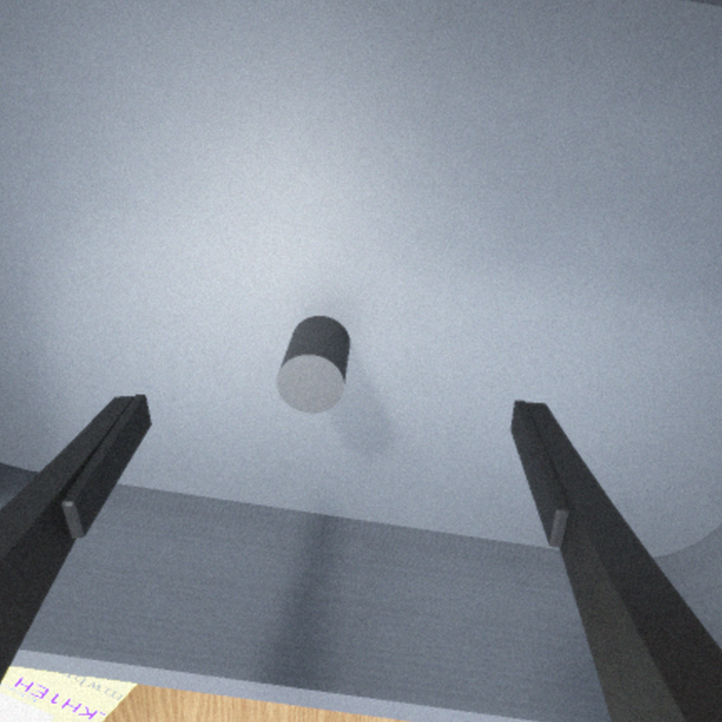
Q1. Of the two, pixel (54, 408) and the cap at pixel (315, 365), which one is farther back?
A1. The farther one is pixel (54, 408).

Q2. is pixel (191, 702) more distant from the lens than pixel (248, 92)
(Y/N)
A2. Y.

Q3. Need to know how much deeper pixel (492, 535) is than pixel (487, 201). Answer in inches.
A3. by 2.4 in

